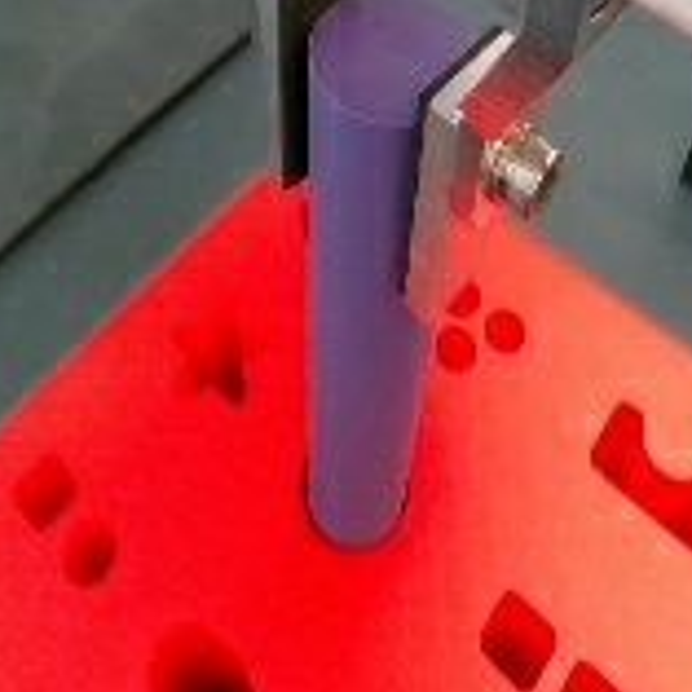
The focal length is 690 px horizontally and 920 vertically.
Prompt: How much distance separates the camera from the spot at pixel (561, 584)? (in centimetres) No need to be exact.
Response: 21 cm.

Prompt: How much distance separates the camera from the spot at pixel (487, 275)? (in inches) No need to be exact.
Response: 11 in.

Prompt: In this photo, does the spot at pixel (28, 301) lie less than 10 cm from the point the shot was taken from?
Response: No.

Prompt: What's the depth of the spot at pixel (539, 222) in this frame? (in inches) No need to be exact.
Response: 14 in.

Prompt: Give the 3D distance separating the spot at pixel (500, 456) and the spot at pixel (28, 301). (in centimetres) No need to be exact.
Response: 23 cm.

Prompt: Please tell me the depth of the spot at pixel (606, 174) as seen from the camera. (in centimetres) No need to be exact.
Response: 37 cm.

